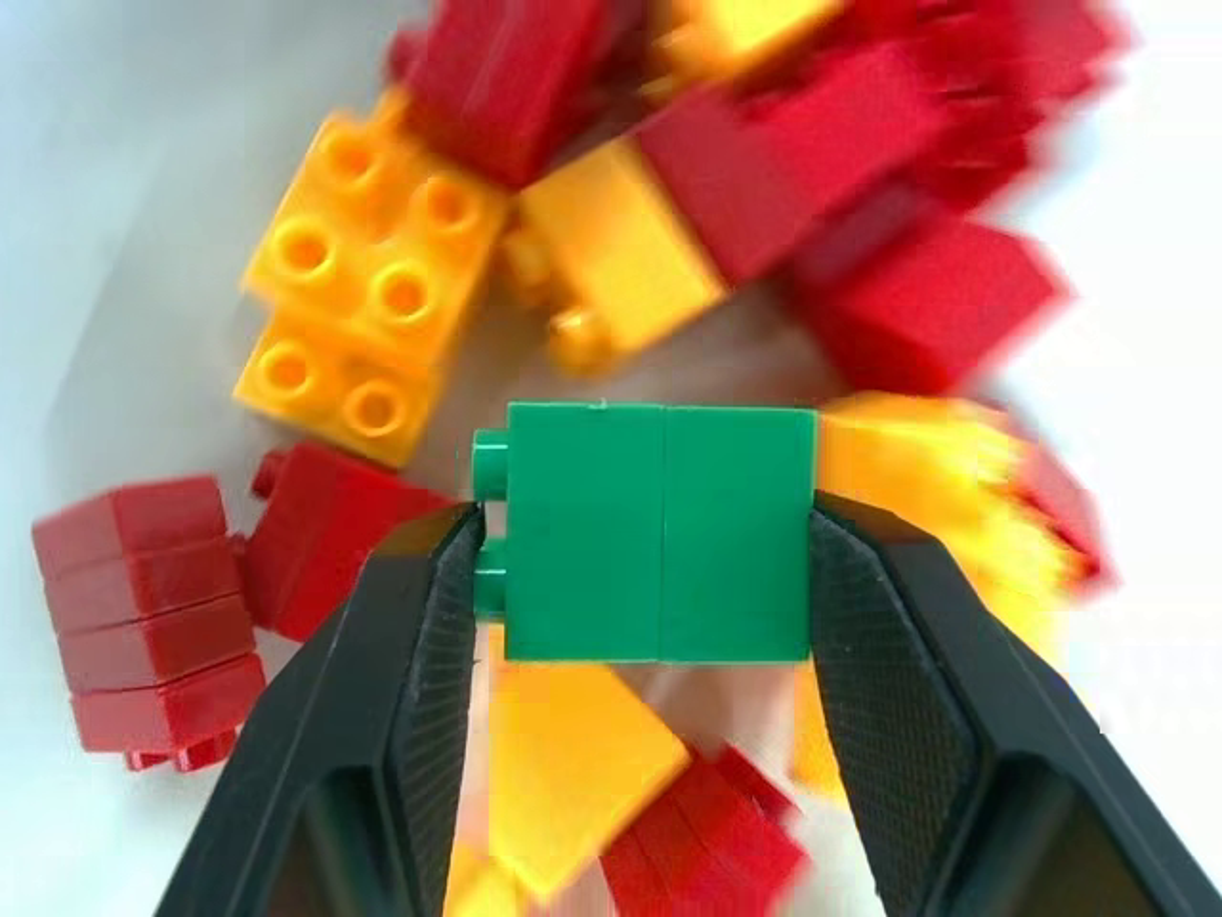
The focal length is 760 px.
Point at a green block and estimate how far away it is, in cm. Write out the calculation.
Location: (739, 463)
Opposite edges: (735, 661), (742, 409)
Size in the image = √((742 - 735)² + (661 - 409)²) = 252 px
Actual size ≈ 3.1 cm
Distance = focal length × actual size / size in the image = 760 × 3.1 / 252 = 9.3 cm
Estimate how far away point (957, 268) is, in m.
0.123
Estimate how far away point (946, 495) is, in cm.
11.0
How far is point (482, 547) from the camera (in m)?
0.097
